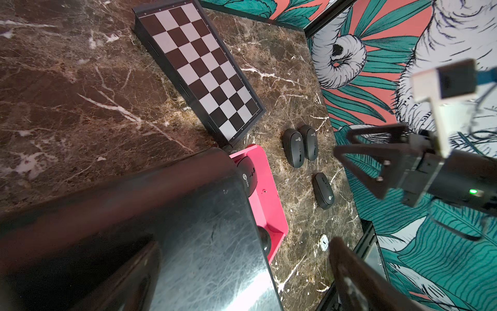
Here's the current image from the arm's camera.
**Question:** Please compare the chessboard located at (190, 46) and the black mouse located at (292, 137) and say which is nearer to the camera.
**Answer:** The chessboard

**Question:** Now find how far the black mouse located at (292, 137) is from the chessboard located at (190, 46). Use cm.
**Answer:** 28.8 cm

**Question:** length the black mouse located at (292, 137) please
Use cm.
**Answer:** 9.5 cm

